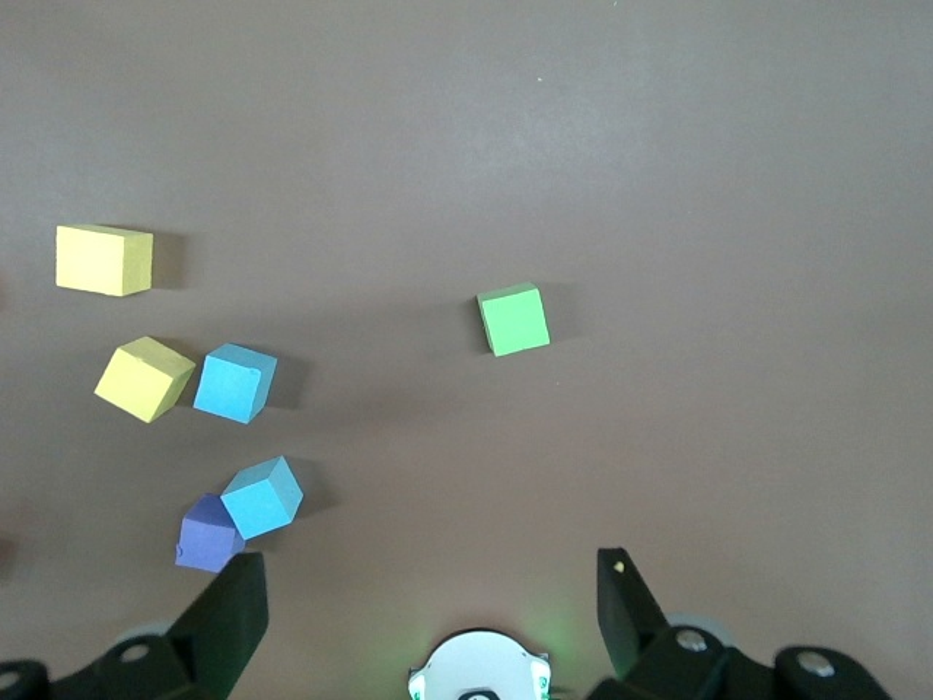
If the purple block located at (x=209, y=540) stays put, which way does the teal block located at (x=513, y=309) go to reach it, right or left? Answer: left
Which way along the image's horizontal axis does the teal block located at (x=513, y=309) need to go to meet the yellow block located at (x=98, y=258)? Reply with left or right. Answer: left
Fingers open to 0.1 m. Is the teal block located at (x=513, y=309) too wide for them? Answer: No.
